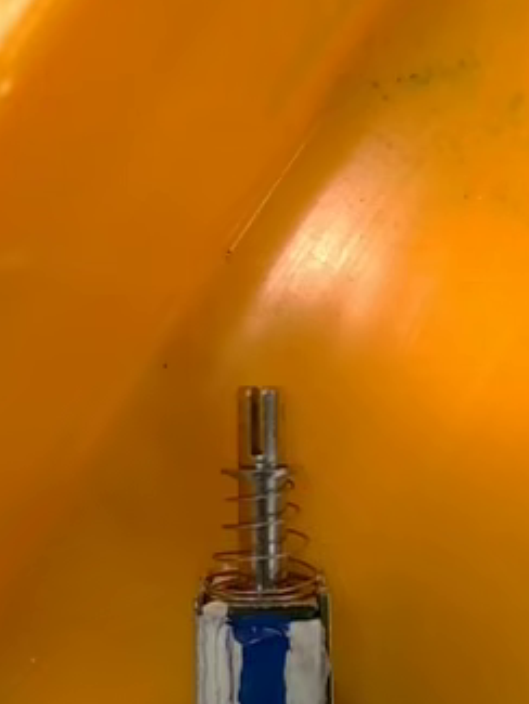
Q: What is the distance between the surface at [185, 624] and the orange bin floor at [508, 254], measured point to point?
[1] 6.2cm [2] 10.9cm
A: 1
Q: In terms of distance to the camera, which is greater: the surface at [454, 339] or the surface at [94, 330]?
[1] the surface at [454, 339] [2] the surface at [94, 330]
A: 1
Q: The orange bin floor at [508, 254] is how far from the camera?
[1] 43.2cm [2] 21.6cm [3] 10.8cm
A: 3
Q: If I'm looking through this camera, how far away is the surface at [352, 79]?
[1] 17.3cm [2] 10.9cm
A: 2
